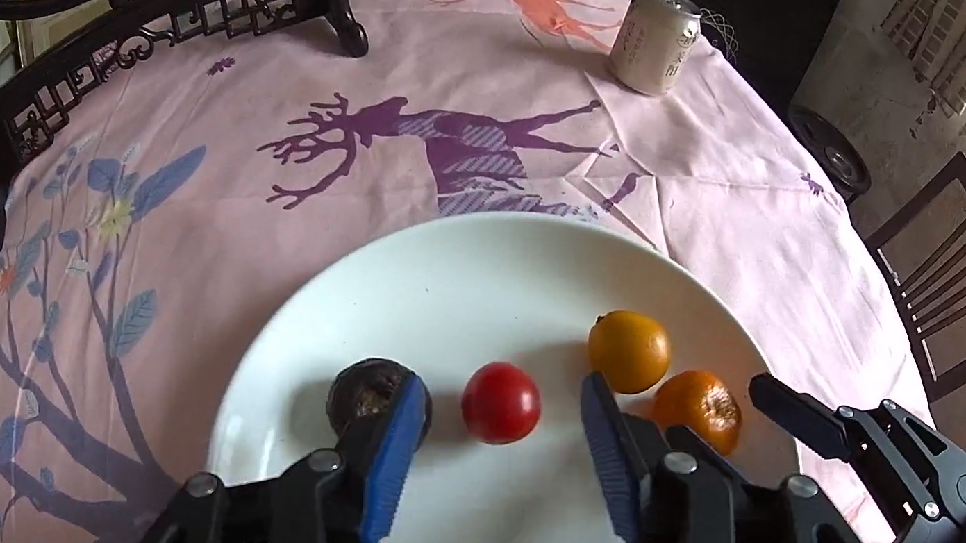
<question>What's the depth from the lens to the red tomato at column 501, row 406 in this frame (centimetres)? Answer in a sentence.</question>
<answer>Measured from the camera, the red tomato at column 501, row 406 is 15 cm away.</answer>
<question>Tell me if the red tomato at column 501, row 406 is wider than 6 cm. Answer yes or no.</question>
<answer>no</answer>
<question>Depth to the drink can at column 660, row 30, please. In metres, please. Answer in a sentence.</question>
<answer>Relative to the camera, the drink can at column 660, row 30 sits at a depth of 0.29 m.</answer>
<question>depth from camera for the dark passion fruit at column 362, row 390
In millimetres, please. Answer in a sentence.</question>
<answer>The depth of the dark passion fruit at column 362, row 390 is 148 mm.</answer>
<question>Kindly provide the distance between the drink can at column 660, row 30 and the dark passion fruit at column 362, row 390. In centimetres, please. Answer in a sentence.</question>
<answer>The vector from the drink can at column 660, row 30 to the dark passion fruit at column 362, row 390 has a length of 33 cm.</answer>
